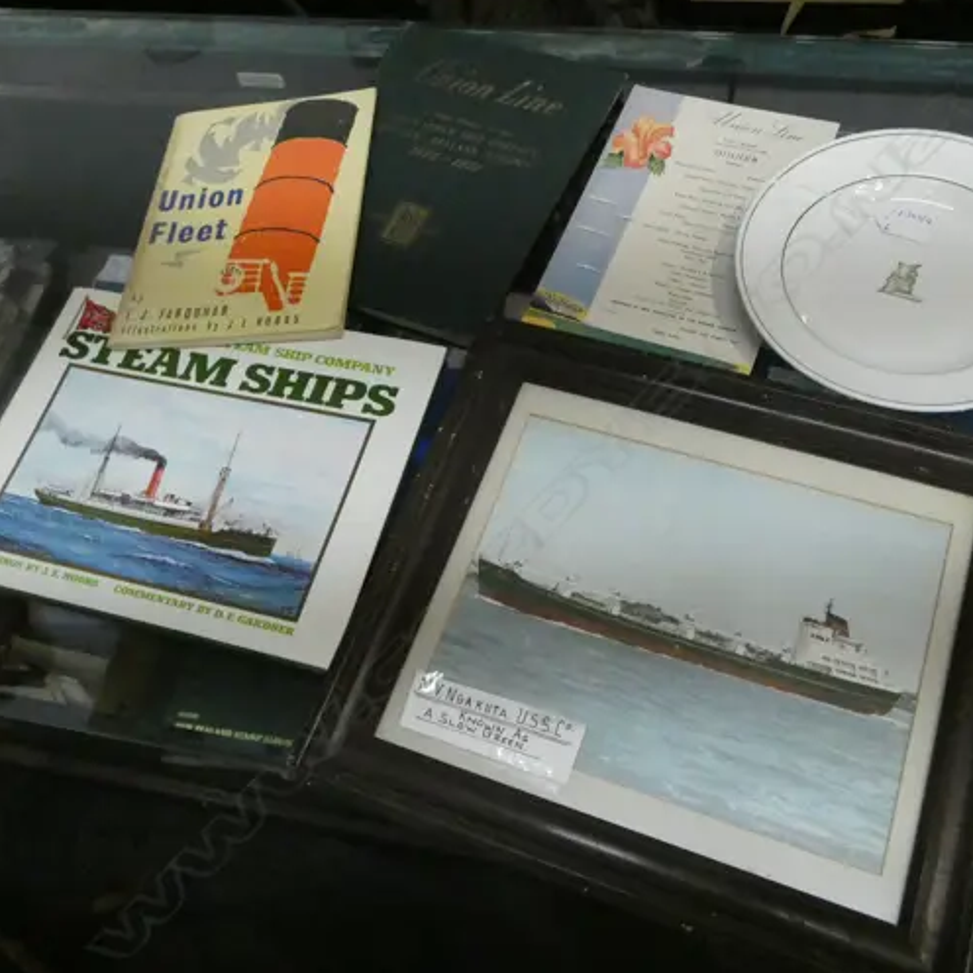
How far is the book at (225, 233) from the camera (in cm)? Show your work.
Edge pixels: (111, 345), (373, 88)
True span ~ 25.9 cm
Span in the image = sqrt((373 - 111)**2 + (345 - 88)**2) = 367 px
Focal length ~ 1000 px
Distance from the camera = focal length * true span / span in the image = 1000 * 25.9 / 367 = 70.6 cm
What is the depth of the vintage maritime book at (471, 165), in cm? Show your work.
Edge pixels: (499, 35), (411, 328)
True span ~ 24.2 cm
Span in the image = sqrt((499 - 411)**2 + (328 - 35)**2) = 306 px
Distance from the camera = focal length * true span / span in the image = 1000 * 24.2 / 306 = 79.1 cm
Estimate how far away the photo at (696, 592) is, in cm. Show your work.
Edge pixels: (464, 585), (914, 709)
True span ~ 28.2 cm
Span in the image = sqrt((914 - 464)**2 + (709 - 585)**2) = 467 px
Distance from the camera = focal length * true span / span in the image = 1000 * 28.2 / 467 = 60.4 cm
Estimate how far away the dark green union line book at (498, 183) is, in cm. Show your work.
Edge pixels: (499, 33), (408, 327)
True span ~ 24.3 cm
Span in the image = sqrt((499 - 408)**2 + (327 - 33)**2) = 308 px
Distance from the camera = focal length * true span / span in the image = 1000 * 24.3 / 308 = 78.9 cm
